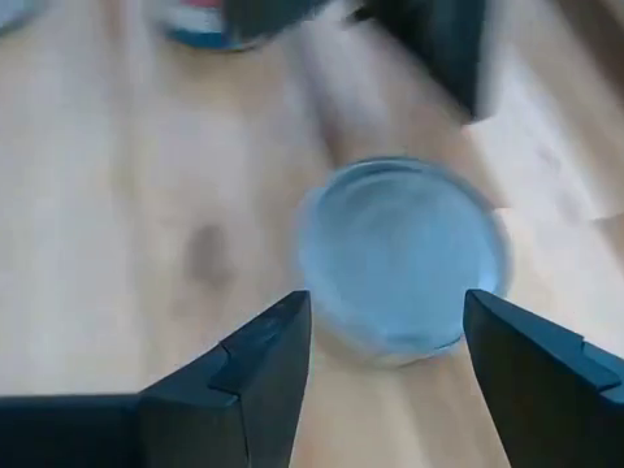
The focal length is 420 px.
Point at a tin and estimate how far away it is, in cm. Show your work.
Pixel: (402, 246)
Edge pixels: (373, 159), (435, 355)
Apparent size = √((435 − 373)² + (355 − 159)²) = 206 px
Actual size ≈ 8.4 cm
Distance = focal length × actual size / apparent size = 420 × 8.4 / 206 = 17.1 cm
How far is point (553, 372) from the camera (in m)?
0.067
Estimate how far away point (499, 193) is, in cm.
22.6
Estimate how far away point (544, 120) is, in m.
0.255
